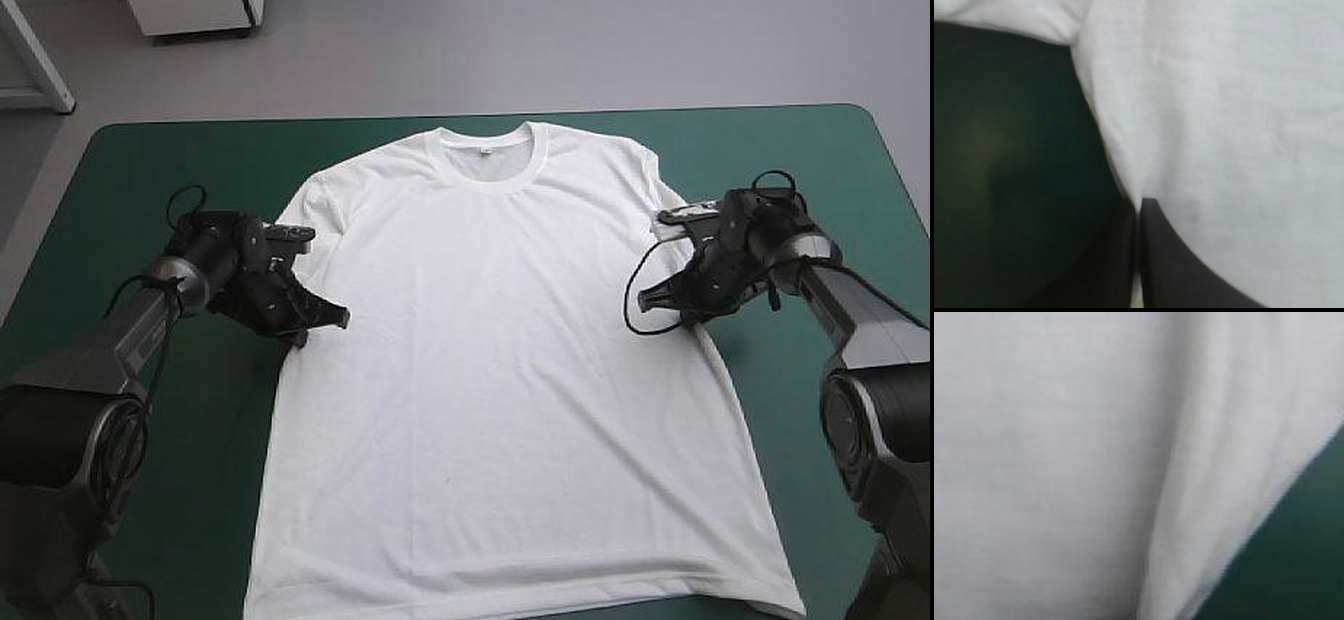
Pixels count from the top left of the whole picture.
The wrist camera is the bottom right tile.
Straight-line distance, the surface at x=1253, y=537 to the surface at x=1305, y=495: 0.4 inches.
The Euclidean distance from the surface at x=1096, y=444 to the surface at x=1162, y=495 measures 0.5 inches.
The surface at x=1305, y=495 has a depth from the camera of 4.6 inches.
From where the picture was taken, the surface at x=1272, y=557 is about 4.7 inches away.
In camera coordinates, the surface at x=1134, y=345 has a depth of 4.4 inches.
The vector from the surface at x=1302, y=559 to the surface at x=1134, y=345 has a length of 1.6 inches.
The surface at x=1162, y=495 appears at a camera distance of 4.5 inches.
